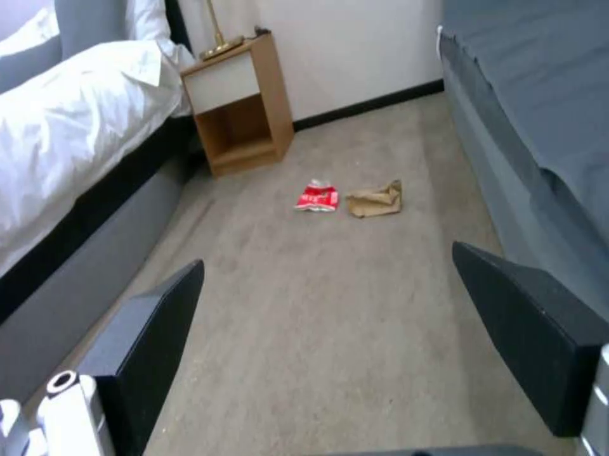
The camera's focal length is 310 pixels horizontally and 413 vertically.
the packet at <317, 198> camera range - 45.0 inches.
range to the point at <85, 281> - 40.3 inches.
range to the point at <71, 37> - 56.5 inches.
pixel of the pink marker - Can't see any pink marker.
